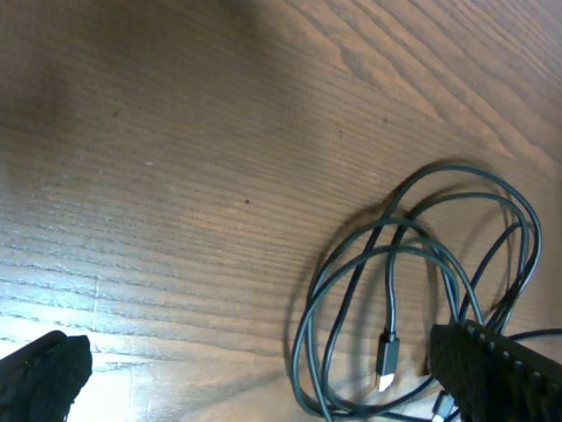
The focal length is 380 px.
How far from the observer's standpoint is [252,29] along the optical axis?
19.4 cm

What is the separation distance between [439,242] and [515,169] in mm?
111

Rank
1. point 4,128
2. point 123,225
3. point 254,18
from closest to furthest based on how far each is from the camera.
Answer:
1. point 4,128
2. point 123,225
3. point 254,18

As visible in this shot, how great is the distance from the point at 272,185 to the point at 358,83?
0.09 metres

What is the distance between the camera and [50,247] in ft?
0.52

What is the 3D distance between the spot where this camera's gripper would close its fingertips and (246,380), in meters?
0.14

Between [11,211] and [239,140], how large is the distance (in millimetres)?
109

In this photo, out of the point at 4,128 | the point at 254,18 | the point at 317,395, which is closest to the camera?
the point at 4,128

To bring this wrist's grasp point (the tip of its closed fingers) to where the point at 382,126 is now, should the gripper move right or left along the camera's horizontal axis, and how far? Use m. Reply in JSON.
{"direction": "right", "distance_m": 0.072}

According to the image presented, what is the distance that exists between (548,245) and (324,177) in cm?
29.9

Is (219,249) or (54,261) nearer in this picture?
(54,261)

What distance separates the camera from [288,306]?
232 mm

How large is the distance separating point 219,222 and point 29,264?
0.09m

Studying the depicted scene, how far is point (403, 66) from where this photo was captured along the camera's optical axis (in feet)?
0.84

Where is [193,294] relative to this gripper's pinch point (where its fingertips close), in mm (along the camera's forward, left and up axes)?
(102, 39, -10)

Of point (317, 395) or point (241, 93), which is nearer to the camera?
point (241, 93)

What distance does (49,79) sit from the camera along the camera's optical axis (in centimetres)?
14.9

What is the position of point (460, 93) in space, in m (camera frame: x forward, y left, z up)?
(0.290, -0.133, 0.088)

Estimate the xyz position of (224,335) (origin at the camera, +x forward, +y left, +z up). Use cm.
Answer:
(21.0, 3.2, -6.9)

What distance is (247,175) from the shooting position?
0.20m

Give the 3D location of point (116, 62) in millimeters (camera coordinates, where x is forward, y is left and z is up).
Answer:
(162, 72, 65)

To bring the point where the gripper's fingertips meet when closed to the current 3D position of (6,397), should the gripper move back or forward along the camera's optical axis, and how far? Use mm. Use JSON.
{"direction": "back", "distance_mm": 26}

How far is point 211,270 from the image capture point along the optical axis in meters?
0.20

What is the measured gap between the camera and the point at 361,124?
0.24 metres

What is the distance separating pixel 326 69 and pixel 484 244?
21.6cm

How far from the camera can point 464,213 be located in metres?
0.31

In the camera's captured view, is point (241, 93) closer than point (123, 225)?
No
